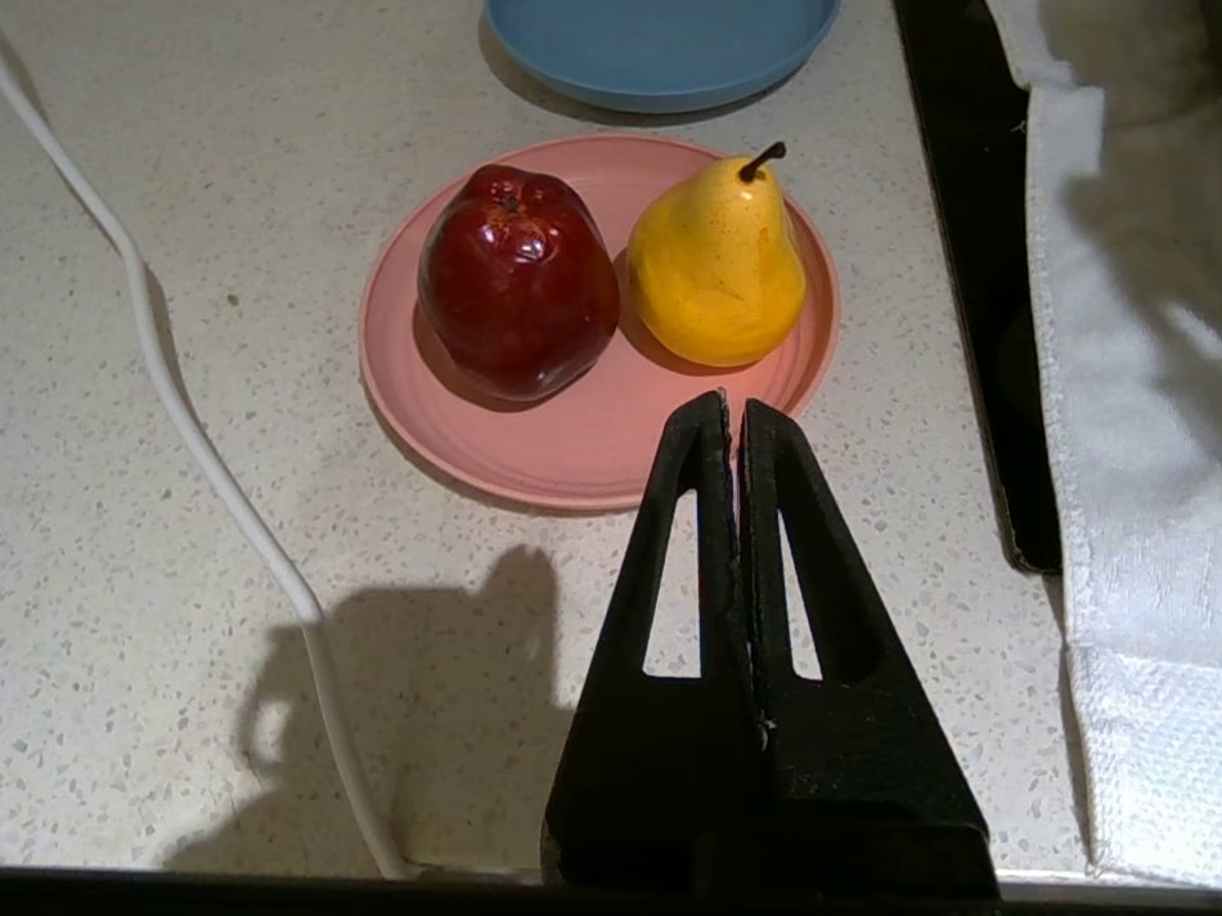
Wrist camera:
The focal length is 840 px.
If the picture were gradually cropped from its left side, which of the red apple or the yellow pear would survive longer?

The yellow pear

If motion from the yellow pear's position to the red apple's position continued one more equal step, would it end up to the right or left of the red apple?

Left

